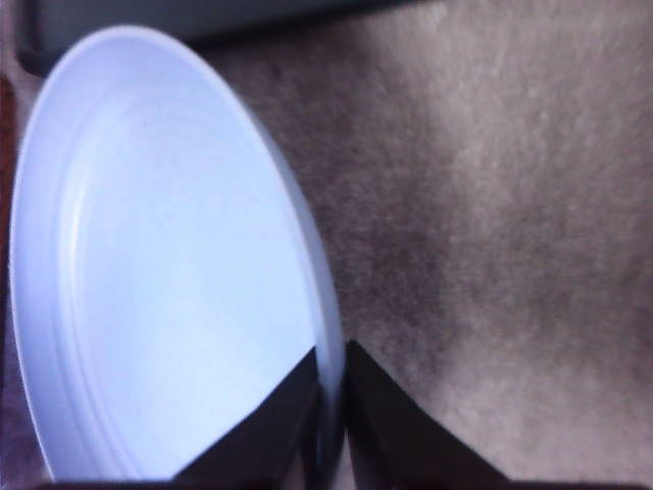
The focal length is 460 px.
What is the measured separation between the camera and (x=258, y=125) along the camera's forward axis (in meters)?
0.100

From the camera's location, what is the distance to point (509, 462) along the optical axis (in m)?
0.134

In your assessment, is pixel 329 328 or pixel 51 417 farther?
pixel 51 417

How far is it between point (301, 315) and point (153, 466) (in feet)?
0.382

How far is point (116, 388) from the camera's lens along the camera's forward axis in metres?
0.209

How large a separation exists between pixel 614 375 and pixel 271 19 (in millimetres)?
152

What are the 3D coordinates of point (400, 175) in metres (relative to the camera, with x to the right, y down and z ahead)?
(0.021, -0.022, 0.149)

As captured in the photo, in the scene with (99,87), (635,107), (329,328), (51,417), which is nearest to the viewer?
(329,328)

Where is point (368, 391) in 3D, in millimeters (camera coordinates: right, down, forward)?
(7, 30, 93)

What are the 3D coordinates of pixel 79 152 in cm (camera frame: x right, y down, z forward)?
(-10.7, -3.8, 19.5)

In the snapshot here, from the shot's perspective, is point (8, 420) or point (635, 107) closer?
point (635, 107)

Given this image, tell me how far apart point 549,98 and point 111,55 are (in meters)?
0.136

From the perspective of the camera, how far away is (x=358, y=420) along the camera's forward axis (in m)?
0.090

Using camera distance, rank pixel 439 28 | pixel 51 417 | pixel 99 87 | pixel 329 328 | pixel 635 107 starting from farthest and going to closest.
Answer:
pixel 51 417 > pixel 99 87 > pixel 439 28 > pixel 635 107 > pixel 329 328

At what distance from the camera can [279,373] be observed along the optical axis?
0.137 metres

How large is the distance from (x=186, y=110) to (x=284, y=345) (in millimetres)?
79

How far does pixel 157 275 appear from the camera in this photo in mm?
184

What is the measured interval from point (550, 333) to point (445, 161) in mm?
58

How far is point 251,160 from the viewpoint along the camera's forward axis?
0.430 feet

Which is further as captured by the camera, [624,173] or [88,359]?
[88,359]

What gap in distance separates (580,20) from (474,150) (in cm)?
4.2

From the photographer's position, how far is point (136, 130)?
0.557ft

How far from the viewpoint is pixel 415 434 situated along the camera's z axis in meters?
0.077
